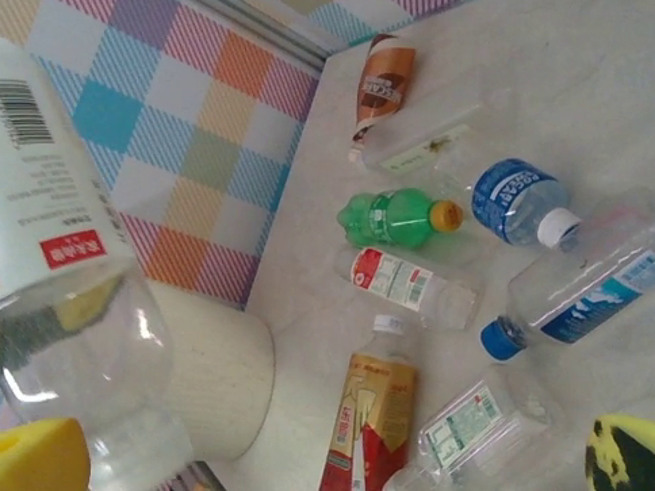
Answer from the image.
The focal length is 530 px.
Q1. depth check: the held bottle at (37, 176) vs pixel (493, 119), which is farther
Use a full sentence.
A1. Looking at the held bottle at (37, 176) and pixel (493, 119), the one further back is pixel (493, 119).

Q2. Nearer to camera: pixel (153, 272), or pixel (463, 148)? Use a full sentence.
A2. Out of pixel (153, 272) and pixel (463, 148), closest to the camera is pixel (463, 148).

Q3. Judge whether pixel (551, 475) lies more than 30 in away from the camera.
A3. No.

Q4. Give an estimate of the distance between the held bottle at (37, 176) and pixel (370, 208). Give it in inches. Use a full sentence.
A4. A string stretched from the held bottle at (37, 176) to pixel (370, 208) would measure 16.2 in.

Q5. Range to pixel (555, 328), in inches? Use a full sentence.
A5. In camera coordinates, pixel (555, 328) has a depth of 14.7 in.

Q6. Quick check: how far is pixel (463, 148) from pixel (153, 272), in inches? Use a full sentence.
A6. Measured in 3D, the distance from pixel (463, 148) to pixel (153, 272) is 21.5 in.

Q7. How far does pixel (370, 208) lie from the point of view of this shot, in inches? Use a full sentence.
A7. From the lens, pixel (370, 208) is about 22.5 in away.

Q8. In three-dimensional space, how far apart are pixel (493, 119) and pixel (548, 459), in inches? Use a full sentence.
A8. Measured point to point, pixel (493, 119) and pixel (548, 459) are 12.1 in apart.

